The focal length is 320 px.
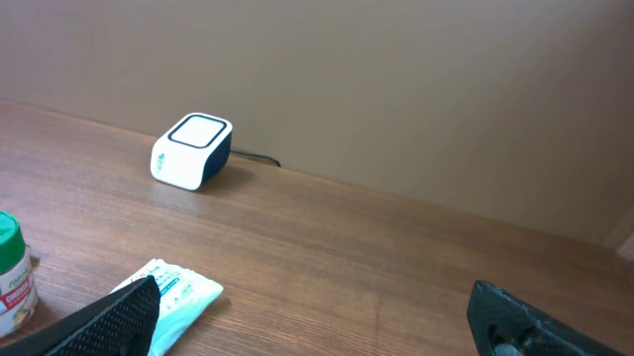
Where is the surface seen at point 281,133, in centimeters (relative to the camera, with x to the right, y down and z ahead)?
(-6.3, -8.5, 62.5)

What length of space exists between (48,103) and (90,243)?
19.65 inches

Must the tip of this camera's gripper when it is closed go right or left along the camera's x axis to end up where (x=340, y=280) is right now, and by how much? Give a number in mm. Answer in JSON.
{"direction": "right", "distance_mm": 32}

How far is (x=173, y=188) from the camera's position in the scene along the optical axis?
1.631 ft

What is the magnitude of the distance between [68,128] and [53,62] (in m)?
0.14

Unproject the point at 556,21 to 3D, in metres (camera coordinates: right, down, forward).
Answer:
(0.370, -0.238, 0.486)

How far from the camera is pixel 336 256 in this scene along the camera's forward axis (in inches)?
16.84

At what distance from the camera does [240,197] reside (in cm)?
51.6

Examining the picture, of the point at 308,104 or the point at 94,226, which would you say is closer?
the point at 94,226

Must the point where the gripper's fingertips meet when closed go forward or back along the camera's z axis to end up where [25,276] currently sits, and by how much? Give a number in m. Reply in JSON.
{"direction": "forward", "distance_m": 0.149}

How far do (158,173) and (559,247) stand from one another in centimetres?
70.9

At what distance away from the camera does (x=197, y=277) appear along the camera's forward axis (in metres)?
0.31

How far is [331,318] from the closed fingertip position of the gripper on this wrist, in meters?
0.26

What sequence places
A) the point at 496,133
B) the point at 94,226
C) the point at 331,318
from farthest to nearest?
the point at 496,133 > the point at 94,226 > the point at 331,318

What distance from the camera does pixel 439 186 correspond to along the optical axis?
0.62m

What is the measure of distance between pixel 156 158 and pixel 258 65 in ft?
0.79

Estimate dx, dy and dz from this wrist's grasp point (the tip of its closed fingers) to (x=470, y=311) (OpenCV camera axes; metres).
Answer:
(0.047, 0.006, 0.000)

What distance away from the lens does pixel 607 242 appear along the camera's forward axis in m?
0.62

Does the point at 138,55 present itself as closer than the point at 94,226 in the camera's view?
No

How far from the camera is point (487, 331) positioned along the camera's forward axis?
0.279 ft

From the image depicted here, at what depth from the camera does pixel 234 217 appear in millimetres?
461

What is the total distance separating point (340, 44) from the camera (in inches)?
21.42

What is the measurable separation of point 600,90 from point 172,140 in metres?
0.69

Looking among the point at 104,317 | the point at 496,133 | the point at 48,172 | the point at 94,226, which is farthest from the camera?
the point at 496,133

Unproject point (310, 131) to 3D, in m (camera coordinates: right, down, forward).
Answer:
(-0.007, -0.088, 0.616)

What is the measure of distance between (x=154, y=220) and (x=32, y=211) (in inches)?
5.40

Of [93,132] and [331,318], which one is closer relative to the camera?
[331,318]
